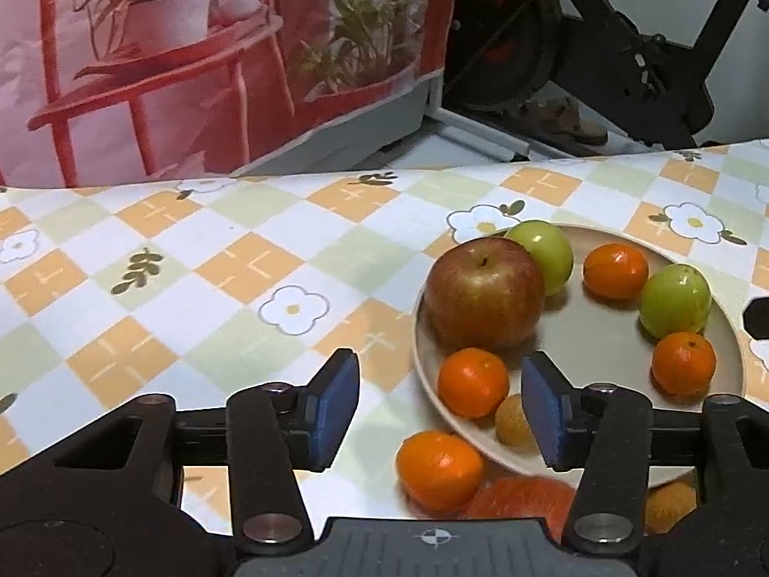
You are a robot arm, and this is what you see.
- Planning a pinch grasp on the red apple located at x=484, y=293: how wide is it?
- roughly 6.4 centimetres
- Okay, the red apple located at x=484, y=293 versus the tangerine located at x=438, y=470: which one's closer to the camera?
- the tangerine
